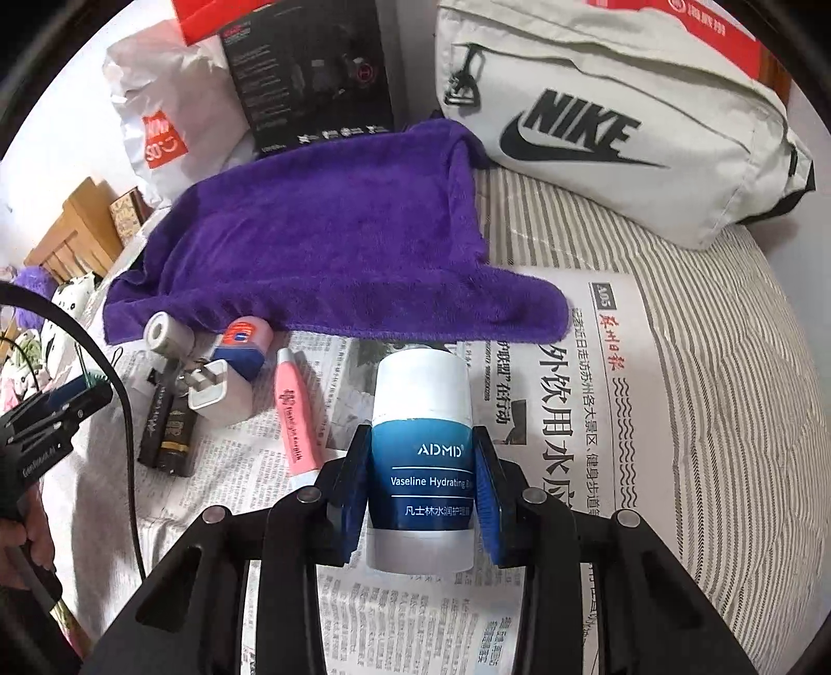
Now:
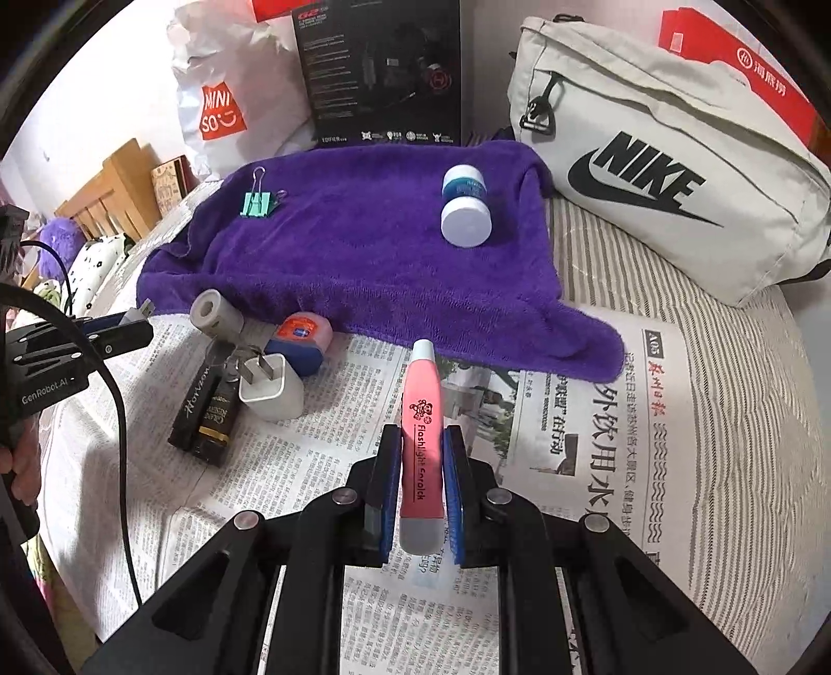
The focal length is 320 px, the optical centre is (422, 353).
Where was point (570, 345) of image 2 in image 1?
[503, 308]
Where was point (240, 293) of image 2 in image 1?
[186, 310]
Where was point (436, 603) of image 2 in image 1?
[390, 590]
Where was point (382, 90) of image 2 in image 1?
[311, 92]
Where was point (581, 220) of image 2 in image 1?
[519, 185]
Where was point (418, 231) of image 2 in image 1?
[349, 222]
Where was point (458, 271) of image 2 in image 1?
[389, 254]
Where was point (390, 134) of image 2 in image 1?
[326, 133]
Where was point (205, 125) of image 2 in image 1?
[149, 154]
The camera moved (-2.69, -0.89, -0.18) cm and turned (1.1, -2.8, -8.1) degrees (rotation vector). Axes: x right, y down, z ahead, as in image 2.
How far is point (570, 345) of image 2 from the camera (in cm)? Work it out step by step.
In image 1: (503, 308)
Lens distortion: too large to triangulate
Depth by eye ≈ 15.1 cm
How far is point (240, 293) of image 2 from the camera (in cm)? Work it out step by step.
In image 1: (186, 310)
Lens distortion: too large to triangulate
Depth by eye ≈ 18.3 cm
